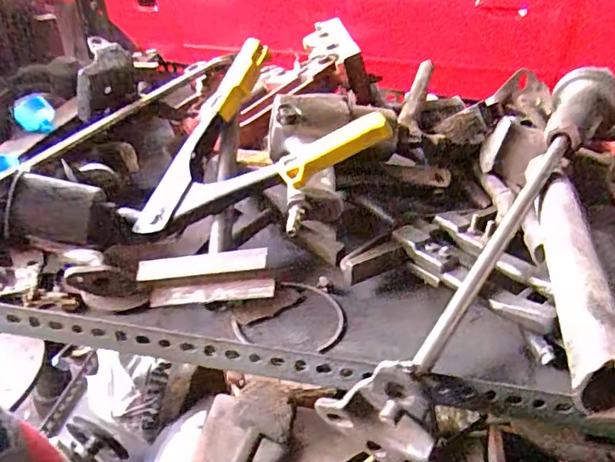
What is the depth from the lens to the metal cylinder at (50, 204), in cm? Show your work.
Opposite edges: (16, 182), (105, 201)
Real size across the line of sight ≈ 8.7 cm
Size in the image = √((105 − 16)² + (201 − 182)²) = 91 px
Focal length ≈ 530 px
Depth = focal length × real size / size in the image = 530 × 8.7 / 91 = 50.7 cm
